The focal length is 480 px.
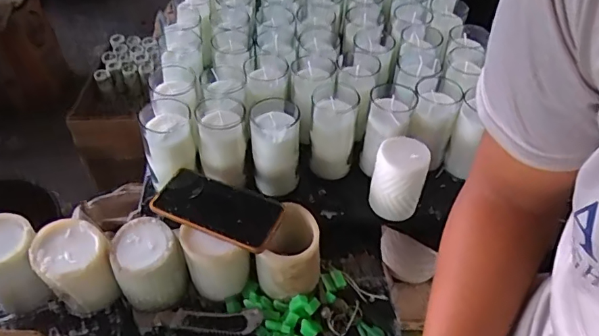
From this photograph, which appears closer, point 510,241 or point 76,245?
point 510,241

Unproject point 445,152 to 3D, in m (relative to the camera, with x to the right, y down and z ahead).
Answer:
(0.221, -0.024, 0.732)

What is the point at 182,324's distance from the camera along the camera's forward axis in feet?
2.027

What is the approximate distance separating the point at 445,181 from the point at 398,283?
0.351m

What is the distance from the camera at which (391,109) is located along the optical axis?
0.678m

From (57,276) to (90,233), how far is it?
0.061m

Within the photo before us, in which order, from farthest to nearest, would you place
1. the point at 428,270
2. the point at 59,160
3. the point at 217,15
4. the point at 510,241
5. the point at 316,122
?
the point at 59,160, the point at 428,270, the point at 217,15, the point at 316,122, the point at 510,241

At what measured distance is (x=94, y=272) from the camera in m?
0.570

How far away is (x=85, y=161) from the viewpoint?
4.599 feet

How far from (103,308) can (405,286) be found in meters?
0.615

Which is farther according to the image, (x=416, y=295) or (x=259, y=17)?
(x=416, y=295)

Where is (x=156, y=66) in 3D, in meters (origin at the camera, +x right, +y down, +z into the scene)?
(-0.433, -0.308, 1.461)

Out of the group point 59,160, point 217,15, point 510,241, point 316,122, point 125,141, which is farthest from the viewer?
point 59,160

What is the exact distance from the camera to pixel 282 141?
0.635 m

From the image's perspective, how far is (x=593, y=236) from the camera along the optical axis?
0.291m

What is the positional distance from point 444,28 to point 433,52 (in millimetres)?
92

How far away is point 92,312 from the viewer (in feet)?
2.060

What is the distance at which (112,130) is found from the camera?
52.41 inches

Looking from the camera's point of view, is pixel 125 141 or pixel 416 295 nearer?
pixel 416 295

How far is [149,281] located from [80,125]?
86.2 cm

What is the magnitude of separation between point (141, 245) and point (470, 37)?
608 millimetres

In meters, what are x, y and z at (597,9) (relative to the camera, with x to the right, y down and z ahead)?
(0.150, -0.080, 0.243)

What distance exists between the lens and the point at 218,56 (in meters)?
0.757
